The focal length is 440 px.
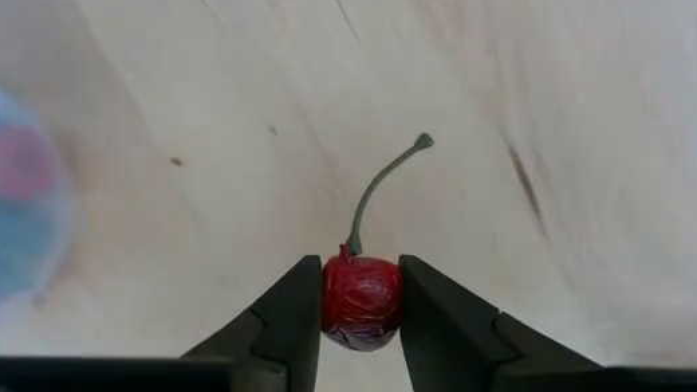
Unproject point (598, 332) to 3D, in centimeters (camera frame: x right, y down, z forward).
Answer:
(7.8, 4.3, 14.0)

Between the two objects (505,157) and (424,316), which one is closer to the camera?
(424,316)

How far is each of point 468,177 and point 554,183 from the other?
2.6 cm

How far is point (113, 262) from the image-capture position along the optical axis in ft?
0.457

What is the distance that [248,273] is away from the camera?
139mm

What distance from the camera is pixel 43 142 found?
0.450ft

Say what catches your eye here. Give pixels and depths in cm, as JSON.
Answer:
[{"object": "red cherry", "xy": [359, 301], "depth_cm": 9.1}]

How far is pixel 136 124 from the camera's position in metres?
0.136

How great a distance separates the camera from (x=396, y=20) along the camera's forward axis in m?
0.134

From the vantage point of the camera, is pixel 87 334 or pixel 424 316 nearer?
pixel 424 316

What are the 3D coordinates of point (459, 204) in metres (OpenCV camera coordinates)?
(0.034, 0.003, 0.138)

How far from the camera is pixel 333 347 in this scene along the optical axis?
0.462 feet

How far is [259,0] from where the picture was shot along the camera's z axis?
0.134 metres

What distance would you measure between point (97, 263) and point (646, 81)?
183 millimetres

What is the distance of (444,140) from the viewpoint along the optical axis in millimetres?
136

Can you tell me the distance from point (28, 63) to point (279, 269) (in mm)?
107

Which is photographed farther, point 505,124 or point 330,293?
point 505,124
